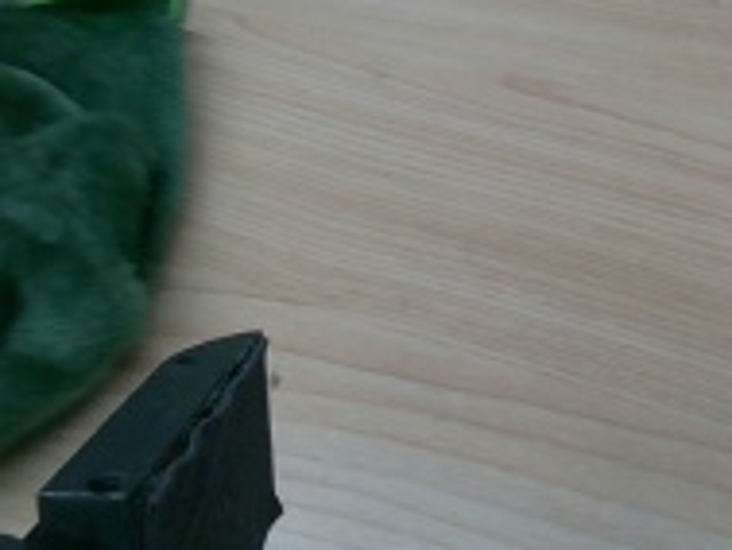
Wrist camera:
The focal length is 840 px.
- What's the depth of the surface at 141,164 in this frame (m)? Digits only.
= 0.199
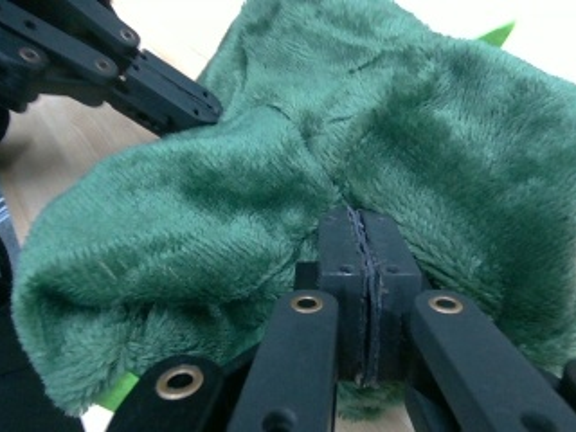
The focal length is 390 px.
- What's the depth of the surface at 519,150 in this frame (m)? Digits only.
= 0.103
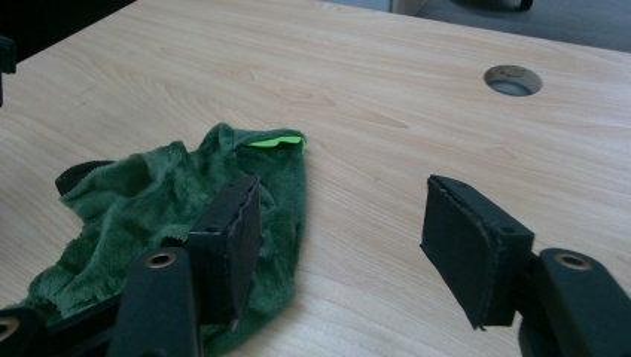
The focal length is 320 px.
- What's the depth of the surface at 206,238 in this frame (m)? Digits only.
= 0.069
